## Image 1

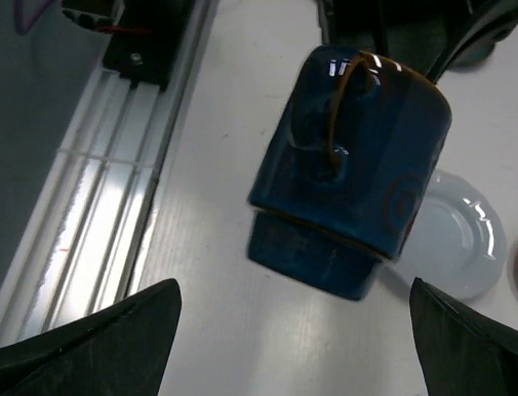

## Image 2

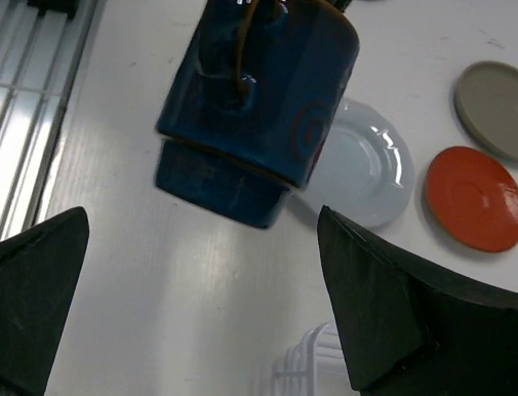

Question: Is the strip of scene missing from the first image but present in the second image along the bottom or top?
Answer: Bottom

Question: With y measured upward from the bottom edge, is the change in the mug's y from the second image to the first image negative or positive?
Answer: Negative

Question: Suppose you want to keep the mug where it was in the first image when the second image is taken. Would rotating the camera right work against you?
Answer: Yes

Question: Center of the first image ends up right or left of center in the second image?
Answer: Left

